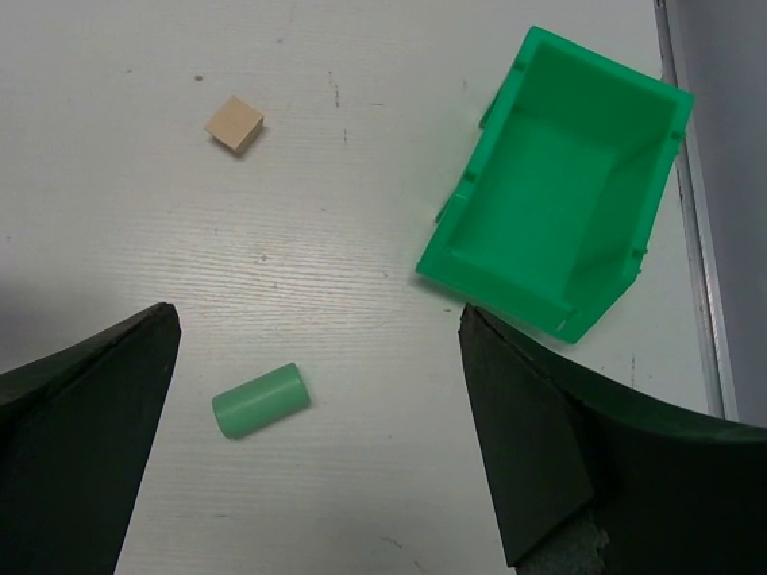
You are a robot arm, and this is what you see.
If the robot must leave behind whichever item appears nearer the top of the photo, which of the block @ (x=236, y=123) or the mint green cylinder @ (x=269, y=398) does it take?
=> the mint green cylinder
If I poke the glossy green plastic bin @ (x=539, y=238) on its left side, will it slide toward the centre of the photo?
=> no
